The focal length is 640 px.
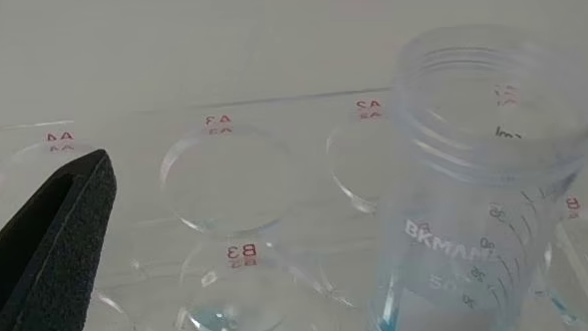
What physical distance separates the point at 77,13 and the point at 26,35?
0.93 inches

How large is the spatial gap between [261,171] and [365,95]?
0.059 meters

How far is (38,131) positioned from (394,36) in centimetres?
15.4

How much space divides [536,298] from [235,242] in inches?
4.02

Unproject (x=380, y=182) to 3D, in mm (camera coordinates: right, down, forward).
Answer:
(32, 7, 236)

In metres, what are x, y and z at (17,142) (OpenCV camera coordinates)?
(-0.100, -0.008, 0.239)

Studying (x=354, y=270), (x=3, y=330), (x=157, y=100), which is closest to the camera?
(x=3, y=330)

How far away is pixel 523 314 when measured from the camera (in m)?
0.205

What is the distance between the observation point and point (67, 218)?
96mm

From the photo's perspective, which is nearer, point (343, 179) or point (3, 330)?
point (3, 330)

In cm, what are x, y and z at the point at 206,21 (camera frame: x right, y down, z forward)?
(-3.8, -6.3, 28.7)

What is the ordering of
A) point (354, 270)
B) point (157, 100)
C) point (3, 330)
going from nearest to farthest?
point (3, 330) < point (354, 270) < point (157, 100)

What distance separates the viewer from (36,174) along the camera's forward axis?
0.755 ft

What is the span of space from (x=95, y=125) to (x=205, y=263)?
75mm

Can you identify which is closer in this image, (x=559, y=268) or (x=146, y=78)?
(x=559, y=268)

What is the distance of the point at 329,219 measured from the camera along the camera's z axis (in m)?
0.224

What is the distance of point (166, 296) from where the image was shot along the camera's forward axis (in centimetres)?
20.2

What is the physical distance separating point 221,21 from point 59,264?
0.687ft

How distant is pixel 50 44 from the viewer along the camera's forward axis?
0.272m

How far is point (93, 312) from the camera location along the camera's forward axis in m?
0.198

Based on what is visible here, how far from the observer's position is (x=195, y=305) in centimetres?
20.1

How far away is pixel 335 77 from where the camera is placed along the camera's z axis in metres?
0.270

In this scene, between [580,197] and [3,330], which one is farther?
[580,197]
